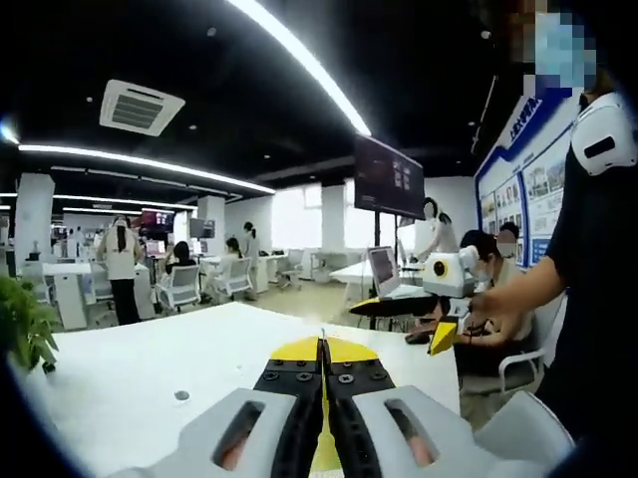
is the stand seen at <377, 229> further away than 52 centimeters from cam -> Yes
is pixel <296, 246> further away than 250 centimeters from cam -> Yes
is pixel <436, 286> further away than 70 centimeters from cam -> No
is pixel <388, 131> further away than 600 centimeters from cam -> No
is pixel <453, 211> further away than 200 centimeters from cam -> Yes
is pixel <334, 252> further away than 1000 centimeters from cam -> No
